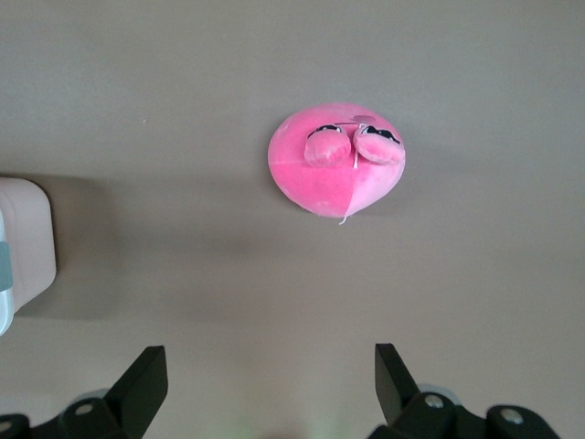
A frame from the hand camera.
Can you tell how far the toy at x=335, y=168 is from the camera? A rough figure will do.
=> The depth is 414 millimetres.
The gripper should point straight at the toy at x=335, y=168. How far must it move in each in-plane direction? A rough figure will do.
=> It needs 62 millimetres right and 91 millimetres up.
